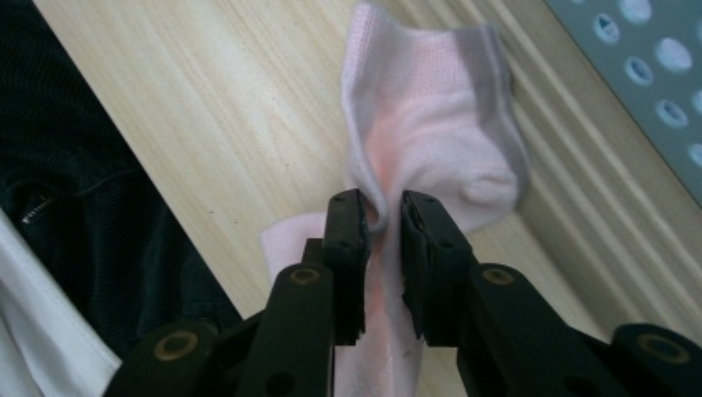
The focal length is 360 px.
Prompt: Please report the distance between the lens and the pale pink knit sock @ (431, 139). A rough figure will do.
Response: Maybe 11 cm.

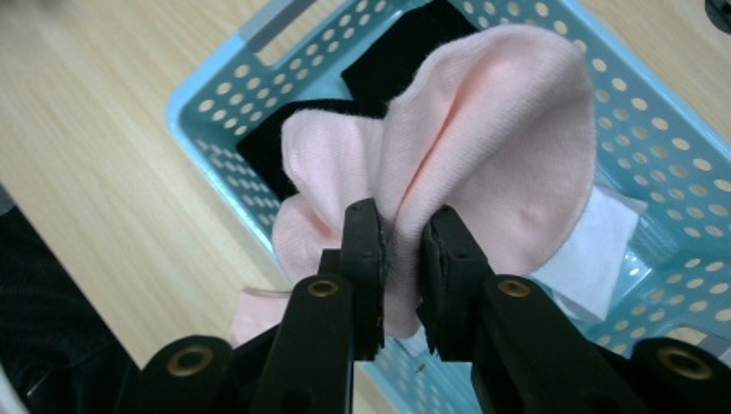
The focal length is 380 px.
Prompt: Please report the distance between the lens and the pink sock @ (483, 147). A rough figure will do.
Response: Maybe 9 cm.

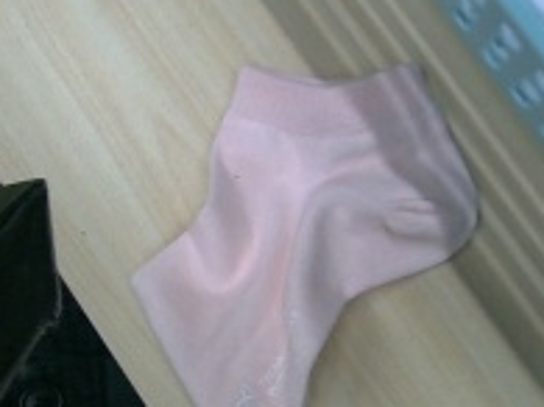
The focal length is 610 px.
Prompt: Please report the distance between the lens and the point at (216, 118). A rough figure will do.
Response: Maybe 22 cm.

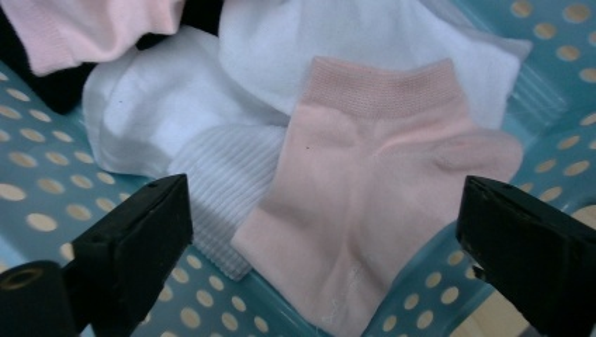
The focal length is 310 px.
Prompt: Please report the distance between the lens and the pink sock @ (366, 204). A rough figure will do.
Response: Maybe 14 cm.

